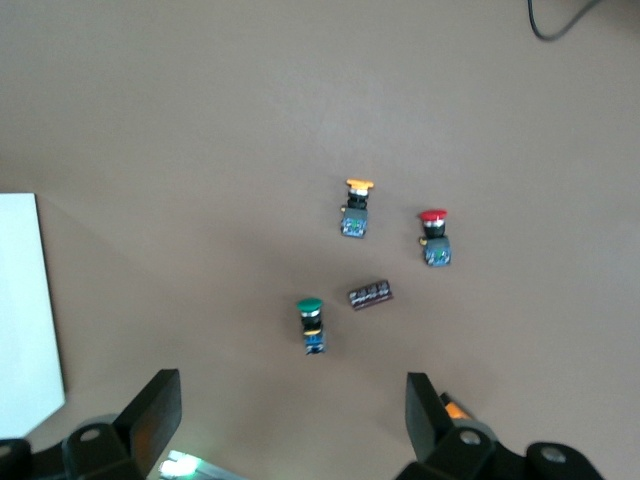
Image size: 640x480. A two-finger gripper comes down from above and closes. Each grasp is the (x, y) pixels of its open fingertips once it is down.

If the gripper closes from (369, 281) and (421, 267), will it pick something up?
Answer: No

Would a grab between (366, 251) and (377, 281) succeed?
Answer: No

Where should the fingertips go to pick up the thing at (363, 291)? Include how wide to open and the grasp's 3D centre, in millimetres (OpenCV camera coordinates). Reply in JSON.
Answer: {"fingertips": [[365, 277], [375, 307]], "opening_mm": 49, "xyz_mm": [72, 77, 586]}

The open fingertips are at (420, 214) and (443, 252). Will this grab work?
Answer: No

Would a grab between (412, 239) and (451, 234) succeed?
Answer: Yes

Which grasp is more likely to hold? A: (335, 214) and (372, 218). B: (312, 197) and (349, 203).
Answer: A

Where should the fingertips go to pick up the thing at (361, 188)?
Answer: [[335, 204], [374, 210]]

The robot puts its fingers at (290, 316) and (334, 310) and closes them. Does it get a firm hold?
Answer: Yes

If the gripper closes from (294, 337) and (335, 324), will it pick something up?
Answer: Yes

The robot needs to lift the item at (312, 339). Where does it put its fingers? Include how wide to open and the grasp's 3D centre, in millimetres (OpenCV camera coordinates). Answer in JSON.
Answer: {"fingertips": [[298, 326], [329, 321]], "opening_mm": 49, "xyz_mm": [-13, 127, 596]}

